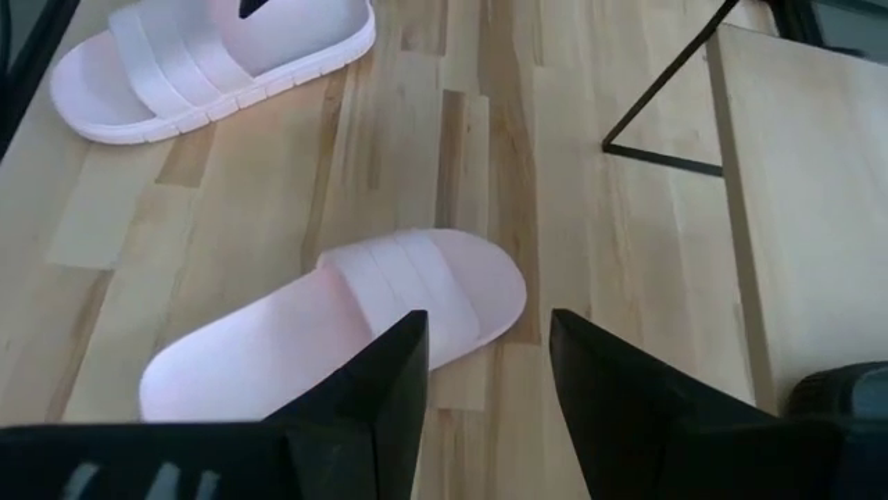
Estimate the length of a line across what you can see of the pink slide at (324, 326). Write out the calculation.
Real size ≈ 24.5 cm
Edges: (142, 379), (518, 270)
Size in pixels = √((518 − 142)² + (379 − 270)²) = 391 px
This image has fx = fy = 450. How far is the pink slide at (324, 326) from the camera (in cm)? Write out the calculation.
Distance from the camera = focal length × real size / size in pixels = 450 × 24.5 / 391 = 28.2 cm
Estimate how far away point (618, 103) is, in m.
0.45
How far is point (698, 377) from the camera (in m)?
0.36
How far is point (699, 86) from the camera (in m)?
0.48
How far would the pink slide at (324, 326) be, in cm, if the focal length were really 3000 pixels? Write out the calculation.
Distance from the camera = focal length × real size / size in pixels = 3000 × 24.5 / 391 = 188.0 cm
